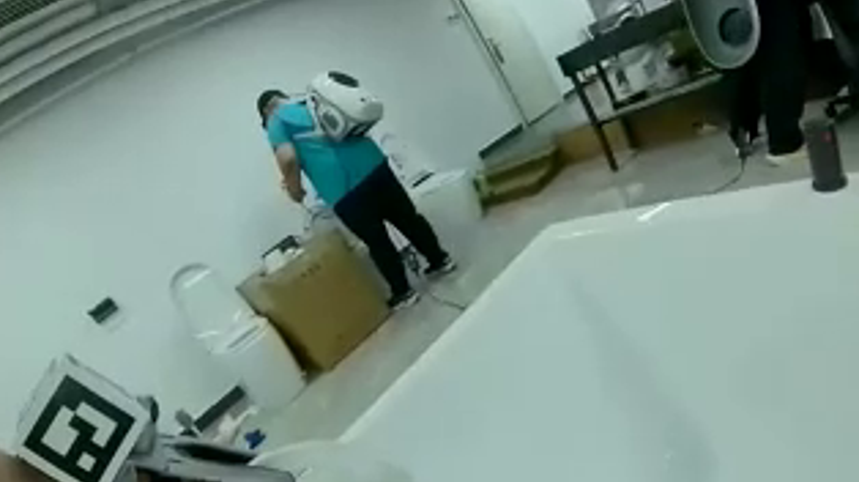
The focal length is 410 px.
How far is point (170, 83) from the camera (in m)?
2.490
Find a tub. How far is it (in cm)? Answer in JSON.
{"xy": [584, 409], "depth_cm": 65.8}
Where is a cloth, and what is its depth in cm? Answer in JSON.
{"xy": [335, 171], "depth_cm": 215.2}
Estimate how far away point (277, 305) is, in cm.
214.7
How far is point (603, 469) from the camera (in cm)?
63.4
